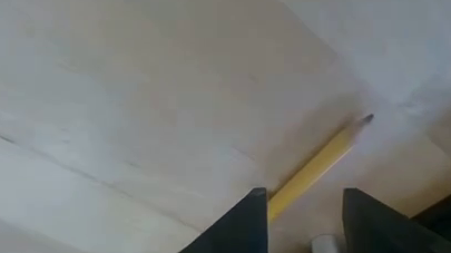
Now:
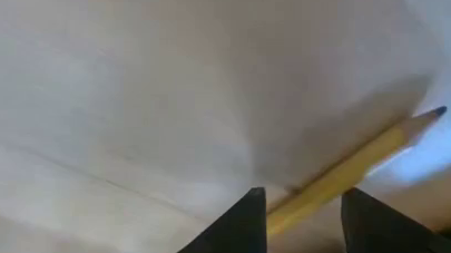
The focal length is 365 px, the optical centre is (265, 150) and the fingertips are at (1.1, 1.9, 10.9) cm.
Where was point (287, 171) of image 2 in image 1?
[263, 175]
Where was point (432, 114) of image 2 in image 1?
[366, 119]
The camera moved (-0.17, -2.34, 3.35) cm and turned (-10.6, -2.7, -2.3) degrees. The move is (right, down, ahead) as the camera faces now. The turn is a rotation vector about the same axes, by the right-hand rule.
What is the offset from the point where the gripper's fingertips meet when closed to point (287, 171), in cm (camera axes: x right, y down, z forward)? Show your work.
In image 1: (263, 175)
Lens distortion: small
Corrected for the turn = (263, 175) rotated by (10.6, 2.7, 2.3) degrees = (281, 107)
Shift in y = 107 − 171 = -64 px
Pixels from centre = 107 − 150 = -43 px
Depth = (focal length × move down − pixels from centre × move ahead) ÷ shift = (365 × (-2.34) − (-43) × 3.35) ÷ (-64) = (-854.1 − (-144.05)) ÷ (-64) = -710.05 ÷ (-64) = 11.1 cm
Right of the camera = (x − centre x) × depth ÷ focal length = (287 − 265) × 11.1 ÷ 365 = 0.7 cm
Down from the camera = (y − centre y) × depth ÷ focal length = (171 − 150) × 11.1 ÷ 365 = 0.6 cm
Offset = (right, down, depth) − fingertips = (0.7, 0.6, 11.1) − (1.1, 1.9, 10.9) = (-0.4, -1.3, 0.2) cm
Between the fingers? maybe
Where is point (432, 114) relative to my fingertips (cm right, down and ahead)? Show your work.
In image 1: (366, 119)
Lens distortion: small
Corrected for the turn = (366, 119) rotated by (10.6, 2.7, 2.3) degrees = (391, 53)
Shift in y = 53 − 114 = -61 px
Pixels from centre = 53 − 150 = -97 px
Depth = (focal length × move down − pixels from centre × move ahead) ÷ shift = (365 × (-2.34) − (-97) × 3.35) ÷ (-61) = (-854.1 − (-324.95)) ÷ (-61) = -529.15 ÷ (-61) = 8.7 cm
Right of the camera = (x − centre x) × depth ÷ focal length = (432 − 265) × 8.7 ÷ 365 = 4.0 cm
Down from the camera = (y − centre y) × depth ÷ focal length = (114 − 150) × 8.7 ÷ 365 = -0.9 cm
Offset = (right, down, depth) − fingertips = (4.0, -0.9, 8.7) − (1.1, 1.9, 10.9) = (2.9, -2.8, -2.2) cm
Between the fingers? no
